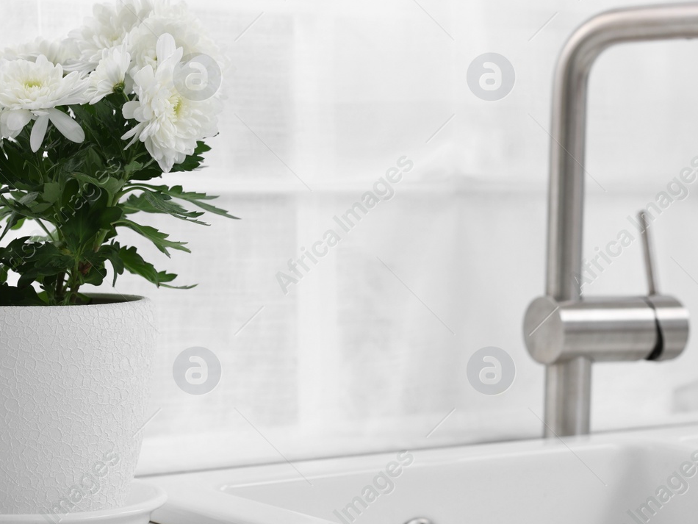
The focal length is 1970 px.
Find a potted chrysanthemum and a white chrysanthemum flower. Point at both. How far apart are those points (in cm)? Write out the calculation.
Potted chrysanthemum: pixel (42, 243), depth ≈ 107.4 cm
White chrysanthemum flower: pixel (168, 110), depth ≈ 102.2 cm
Gap in the image plane ≈ 10.1 cm
Depth gap = 107.4 − 102.2 = 5.2 cm
Straight-line distance = √(gap in the image plane² + depth gap²) = √(10.1² + 5.2²) = 11.4 cm
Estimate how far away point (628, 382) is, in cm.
153.7
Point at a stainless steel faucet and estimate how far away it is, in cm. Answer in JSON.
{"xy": [648, 314], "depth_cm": 138.5}
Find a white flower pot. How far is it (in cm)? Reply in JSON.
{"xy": [32, 403], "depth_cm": 103.8}
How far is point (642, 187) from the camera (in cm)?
154.5
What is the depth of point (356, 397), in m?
1.405
